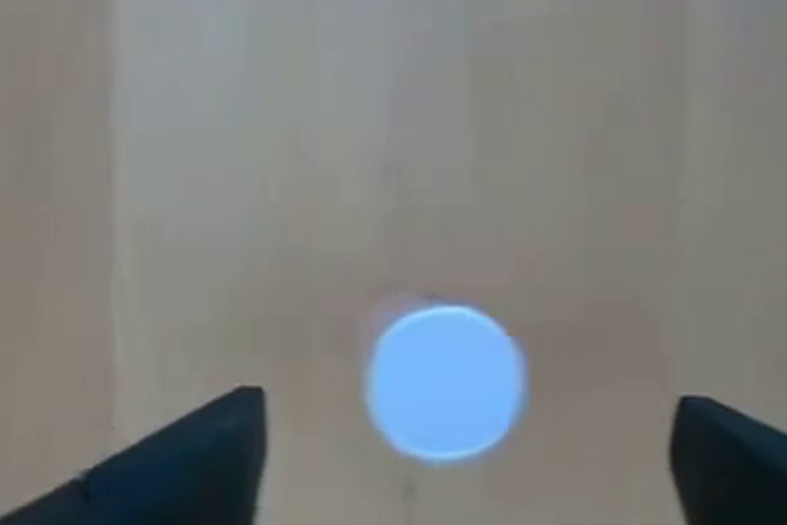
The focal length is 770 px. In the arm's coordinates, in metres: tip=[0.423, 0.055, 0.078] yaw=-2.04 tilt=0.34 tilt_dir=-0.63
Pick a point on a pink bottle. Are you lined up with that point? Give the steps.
Pink bottle: at (445, 384)
Spot straight below the gripper: (454, 405)
Offset right in the picture ≈ -0.001 m
Offset up in the picture ≈ 0.004 m
Picture right, in the arm's axes = (cos(yaw), sin(yaw)) = (cos(-2.04), sin(-2.04)) = (-0.452, -0.892)
Picture up, in the arm's axes = (-sin(yaw), cos(yaw)) = (0.892, -0.452)
Move = offset right * picture right + offset up * picture up = -0.001 * (-0.452, -0.892) + 0.004 * (0.892, -0.452) = (0.004, -0.001) m
New position = tip + move = (0.423, 0.055) + (0.004, -0.001) = (0.427, 0.054) m
Distance to move = sqrt(0.004^2 + (-0.001)^2) = 0.004 m
Lined up (within 0.02 m)? 0.004 < 0.02, so yes
